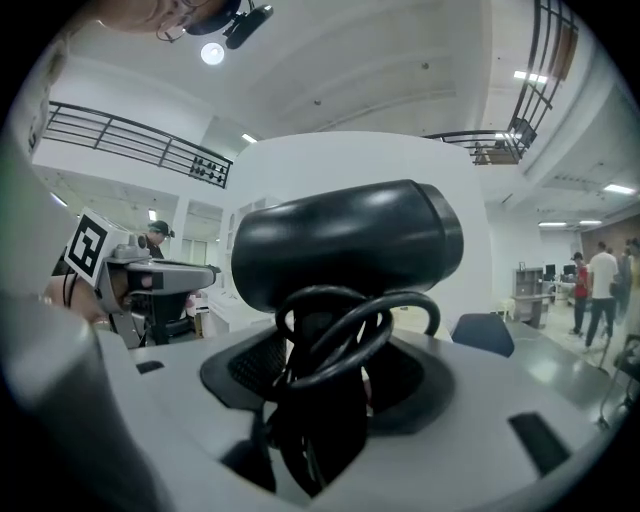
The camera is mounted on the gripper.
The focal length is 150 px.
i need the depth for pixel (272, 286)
~0.3 feet
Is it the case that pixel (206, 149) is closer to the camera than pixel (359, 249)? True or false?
false
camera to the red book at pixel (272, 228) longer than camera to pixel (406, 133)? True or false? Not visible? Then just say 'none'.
none
